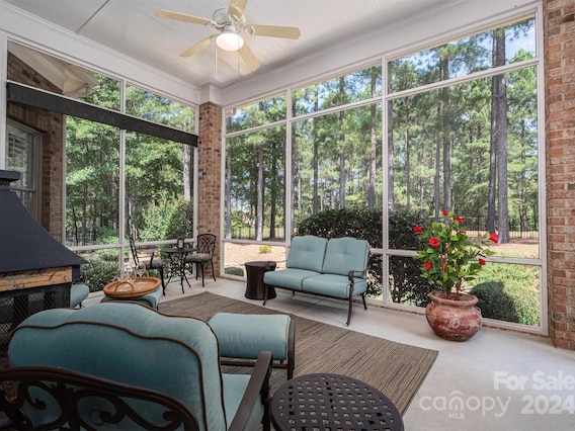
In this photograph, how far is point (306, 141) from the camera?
488 centimetres

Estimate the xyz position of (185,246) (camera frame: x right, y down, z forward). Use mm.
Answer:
(-1922, 581, 5499)

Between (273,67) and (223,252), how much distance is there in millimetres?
3538

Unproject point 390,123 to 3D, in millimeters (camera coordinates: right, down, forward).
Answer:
(1392, -1250, 4120)

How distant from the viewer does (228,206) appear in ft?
19.1

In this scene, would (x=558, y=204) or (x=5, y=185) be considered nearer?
(x=5, y=185)

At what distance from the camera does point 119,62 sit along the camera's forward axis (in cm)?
455

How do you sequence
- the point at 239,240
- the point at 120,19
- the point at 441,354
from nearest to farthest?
the point at 441,354 → the point at 120,19 → the point at 239,240

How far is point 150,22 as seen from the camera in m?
3.82

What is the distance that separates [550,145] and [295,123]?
3.28 m

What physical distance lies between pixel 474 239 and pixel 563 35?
210 centimetres

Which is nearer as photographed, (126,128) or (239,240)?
(126,128)

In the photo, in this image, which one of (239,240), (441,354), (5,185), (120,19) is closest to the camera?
(5,185)

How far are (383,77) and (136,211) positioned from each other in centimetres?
428

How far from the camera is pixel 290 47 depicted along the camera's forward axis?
4463 millimetres

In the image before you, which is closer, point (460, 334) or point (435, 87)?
point (460, 334)

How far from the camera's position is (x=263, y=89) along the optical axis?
531 cm

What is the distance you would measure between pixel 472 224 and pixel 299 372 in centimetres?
266

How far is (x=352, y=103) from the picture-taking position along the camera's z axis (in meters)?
4.44

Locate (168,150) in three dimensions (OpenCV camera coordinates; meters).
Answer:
(-2.18, -1.19, 5.33)

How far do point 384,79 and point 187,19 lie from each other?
2.65 metres

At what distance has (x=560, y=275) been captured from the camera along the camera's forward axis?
9.49 feet

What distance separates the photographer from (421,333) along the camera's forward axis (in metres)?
3.22
